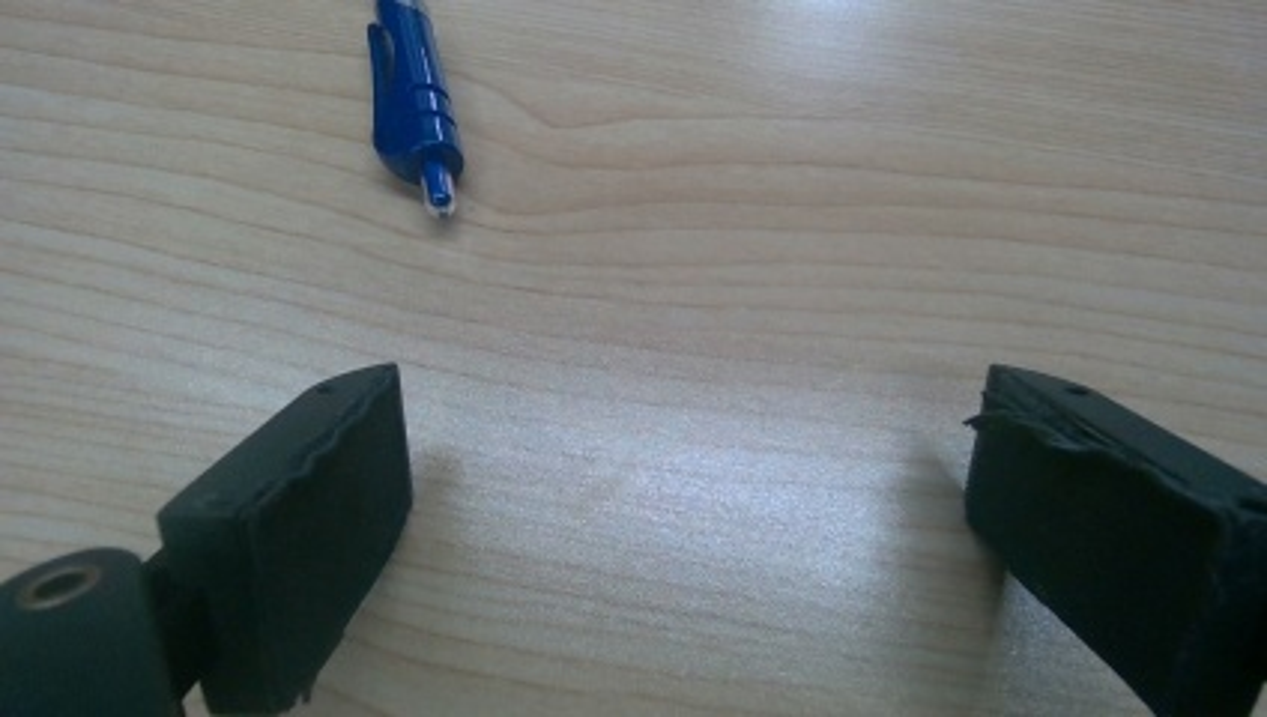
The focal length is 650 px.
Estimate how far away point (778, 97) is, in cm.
14.1
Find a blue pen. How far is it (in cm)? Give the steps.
Position in the image: (416, 126)
Endpoints: (376, 115), (449, 102)
Span in the image = √((449 - 376)² + (115 - 102)²) = 74 px
True span ≈ 1.5 cm
Distance from the camera = focal length · true span / span in the image = 650 · 1.5 / 74 = 13.2 cm
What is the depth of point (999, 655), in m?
0.092
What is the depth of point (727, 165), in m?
0.132
